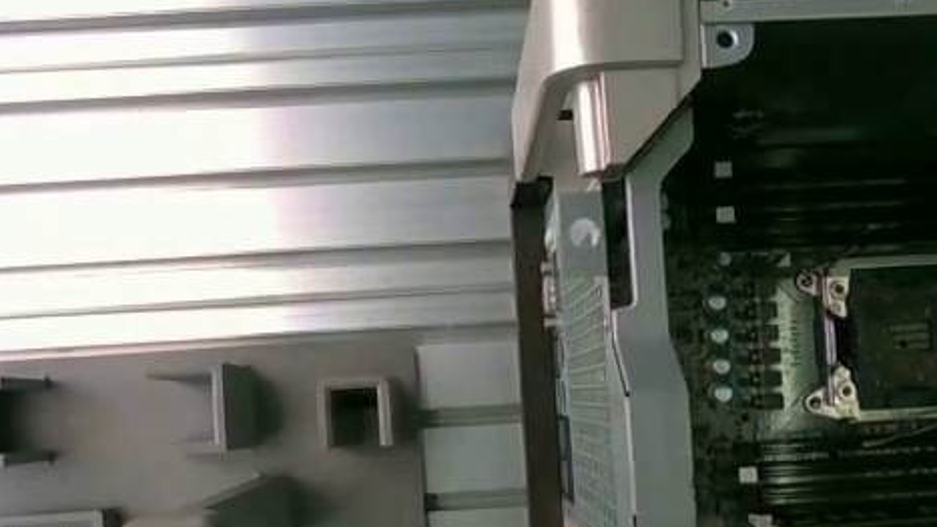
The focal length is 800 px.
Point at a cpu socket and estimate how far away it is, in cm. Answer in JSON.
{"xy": [909, 323], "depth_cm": 36.2}
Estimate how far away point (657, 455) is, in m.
0.21
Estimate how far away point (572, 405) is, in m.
0.31
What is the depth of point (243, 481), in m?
0.37
